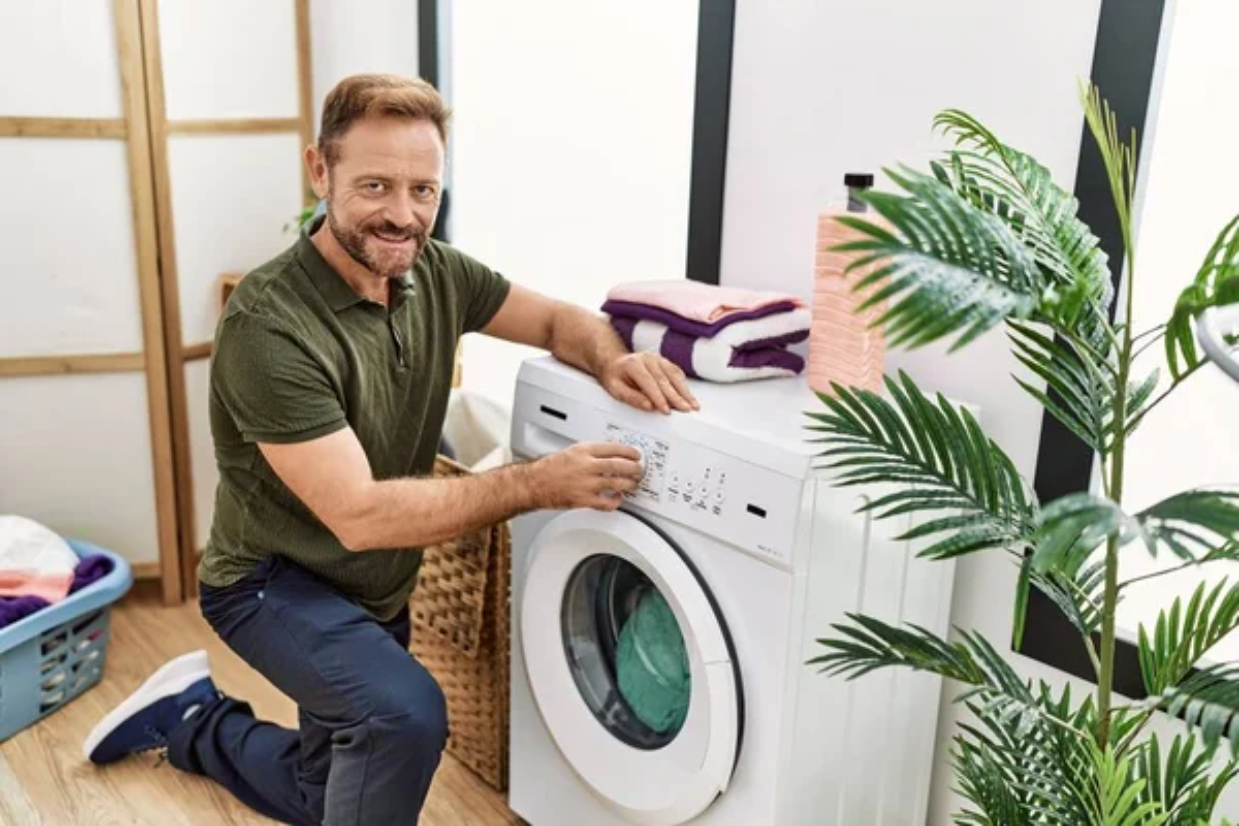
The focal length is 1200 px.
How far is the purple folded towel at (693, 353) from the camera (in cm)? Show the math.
Edge pixels: (602, 309), (810, 316)
Actual span ~ 31.3 cm
Apparent span = sqrt((810 - 602)**2 + (316 - 309)**2) = 208 px
Depth = focal length * actual span / apparent span = 1200 * 31.3 / 208 = 180.6 cm
